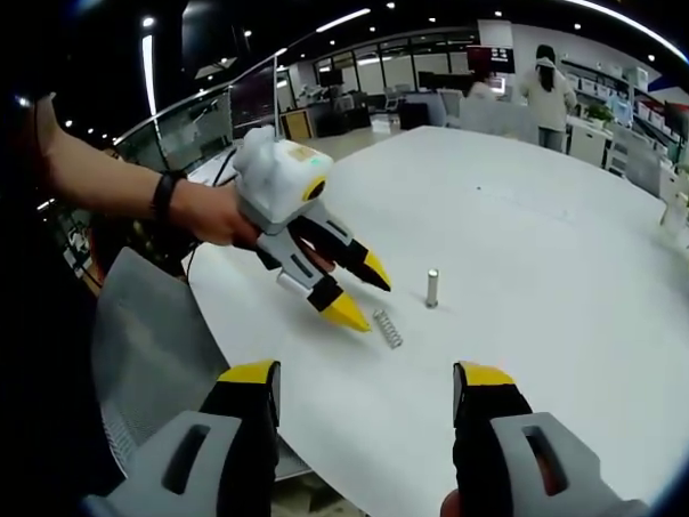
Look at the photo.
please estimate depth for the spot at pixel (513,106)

The camera is 86.2 centimetres from the spot at pixel (513,106).

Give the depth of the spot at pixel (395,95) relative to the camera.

Approximately 452.4 centimetres.

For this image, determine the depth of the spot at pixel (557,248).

That's 29.3 centimetres.

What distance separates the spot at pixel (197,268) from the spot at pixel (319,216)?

About 39.2 centimetres, straight-line.

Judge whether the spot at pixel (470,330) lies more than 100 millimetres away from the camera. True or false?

true

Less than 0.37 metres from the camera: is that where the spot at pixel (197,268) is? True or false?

false

